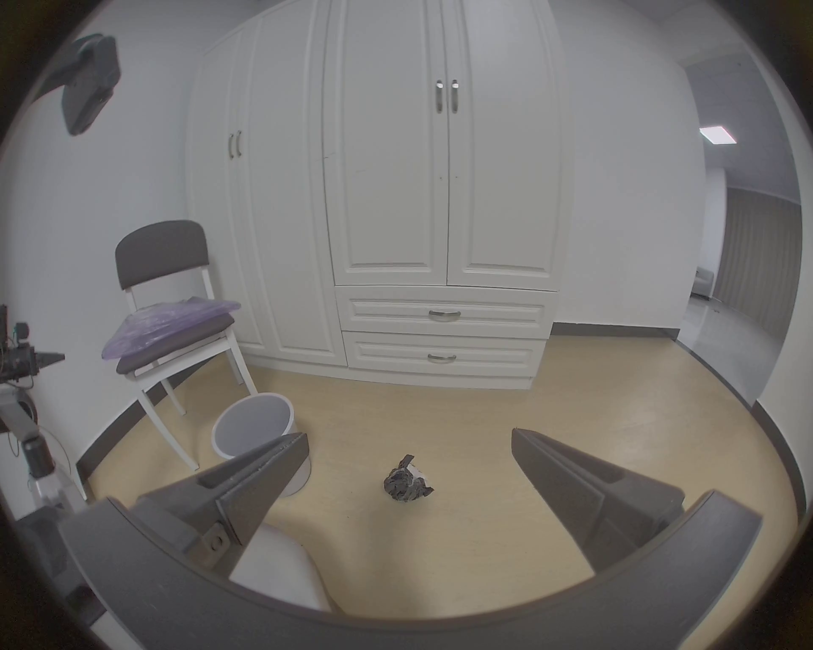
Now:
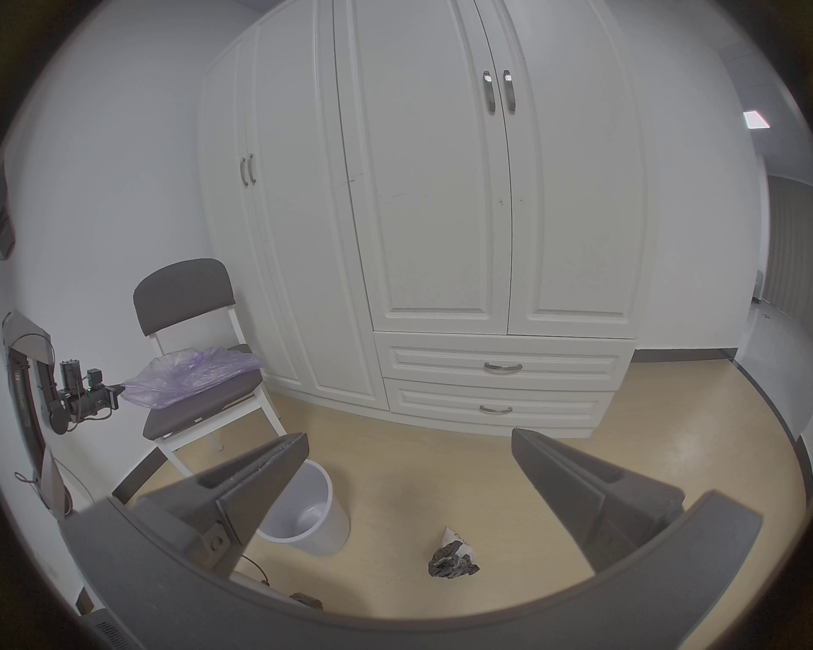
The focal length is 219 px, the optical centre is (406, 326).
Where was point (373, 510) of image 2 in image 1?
[332, 451]
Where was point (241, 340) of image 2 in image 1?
[212, 298]
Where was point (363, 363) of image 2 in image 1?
[325, 318]
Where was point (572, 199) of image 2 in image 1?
[496, 177]
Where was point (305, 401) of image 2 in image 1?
[267, 367]
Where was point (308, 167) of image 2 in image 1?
[290, 145]
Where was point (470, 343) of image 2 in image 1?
[416, 293]
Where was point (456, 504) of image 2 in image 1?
[409, 442]
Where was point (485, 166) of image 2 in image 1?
[430, 151]
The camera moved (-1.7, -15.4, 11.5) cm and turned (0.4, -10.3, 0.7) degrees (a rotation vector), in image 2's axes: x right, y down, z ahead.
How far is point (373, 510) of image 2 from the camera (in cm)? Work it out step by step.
Same point in image 1: (332, 451)
Lens distortion: too large to triangulate
Depth ~ 54.5 cm
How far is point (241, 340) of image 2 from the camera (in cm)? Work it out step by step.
Same point in image 1: (212, 298)
Lens distortion: too large to triangulate
Depth ~ 74.3 cm
